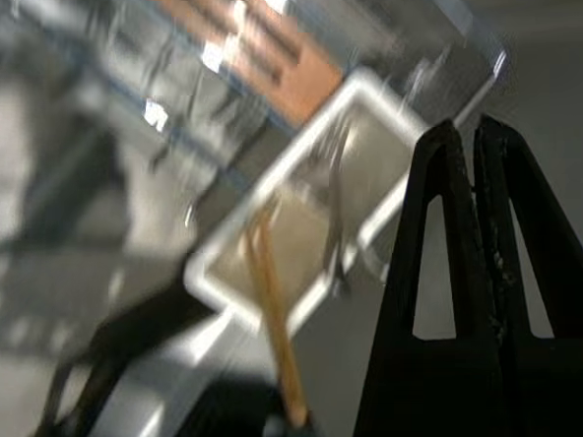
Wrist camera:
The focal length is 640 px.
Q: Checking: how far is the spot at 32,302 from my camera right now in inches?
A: ~39.0 inches
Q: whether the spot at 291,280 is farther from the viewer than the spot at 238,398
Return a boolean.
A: False
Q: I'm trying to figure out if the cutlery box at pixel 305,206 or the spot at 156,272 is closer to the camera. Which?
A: The cutlery box at pixel 305,206
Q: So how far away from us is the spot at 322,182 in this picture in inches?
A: ~16.4 inches
